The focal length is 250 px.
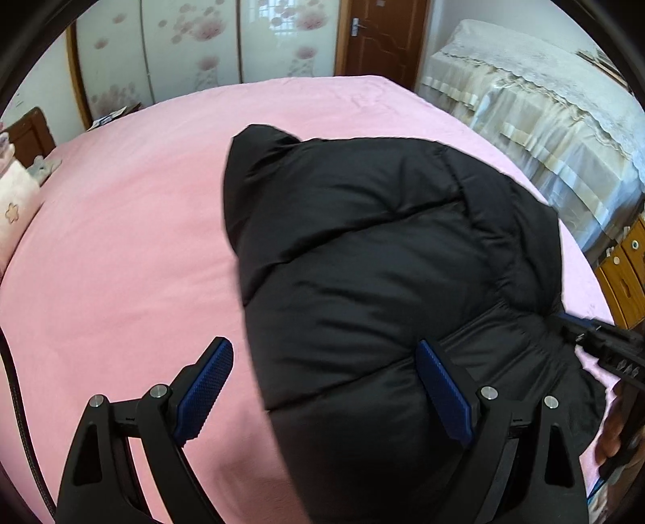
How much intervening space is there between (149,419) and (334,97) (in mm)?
839

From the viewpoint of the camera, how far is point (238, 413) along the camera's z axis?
17.9cm

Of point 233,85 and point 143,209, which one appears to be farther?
point 233,85

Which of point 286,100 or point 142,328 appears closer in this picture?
point 142,328

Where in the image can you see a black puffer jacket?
[383, 262]

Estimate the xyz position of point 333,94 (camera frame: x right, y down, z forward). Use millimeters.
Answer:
(38, -577, 654)

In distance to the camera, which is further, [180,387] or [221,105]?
[221,105]

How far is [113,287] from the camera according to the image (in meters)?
0.237

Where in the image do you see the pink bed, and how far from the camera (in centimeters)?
(120, 241), 28.2 centimeters

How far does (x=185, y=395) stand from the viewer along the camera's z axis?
68mm

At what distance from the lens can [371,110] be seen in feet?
1.846

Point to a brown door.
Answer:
[379, 36]

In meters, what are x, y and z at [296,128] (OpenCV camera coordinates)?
(-0.054, -0.320, 0.481)

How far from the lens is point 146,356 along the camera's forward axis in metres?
0.196

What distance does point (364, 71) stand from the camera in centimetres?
182.8

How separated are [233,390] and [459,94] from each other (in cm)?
137.3

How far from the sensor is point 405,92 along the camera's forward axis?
722mm

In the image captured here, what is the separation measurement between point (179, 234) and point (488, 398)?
0.345m

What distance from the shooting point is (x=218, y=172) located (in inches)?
14.69

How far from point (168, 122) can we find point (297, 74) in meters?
1.244
